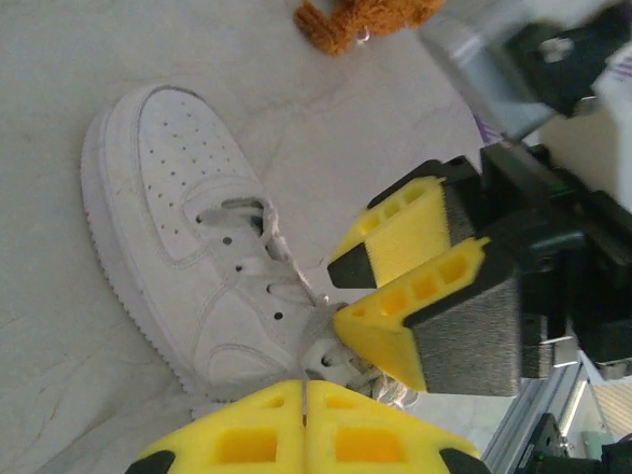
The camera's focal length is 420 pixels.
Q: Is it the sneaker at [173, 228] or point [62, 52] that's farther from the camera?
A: Point [62, 52]
